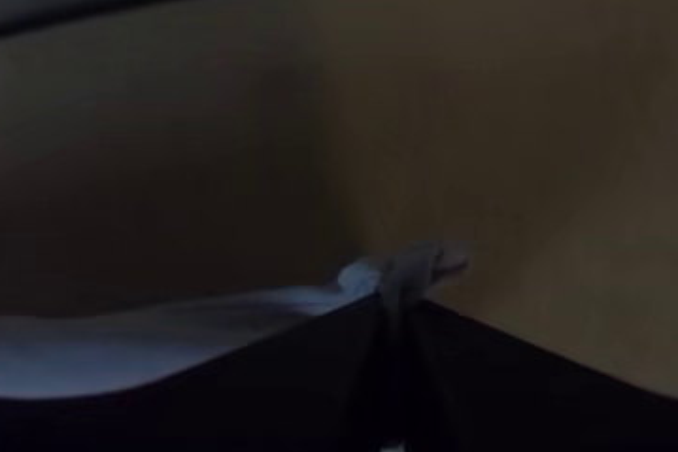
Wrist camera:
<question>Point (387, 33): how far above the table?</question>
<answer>0.0cm.</answer>
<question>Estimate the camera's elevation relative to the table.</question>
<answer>20.4cm.</answer>
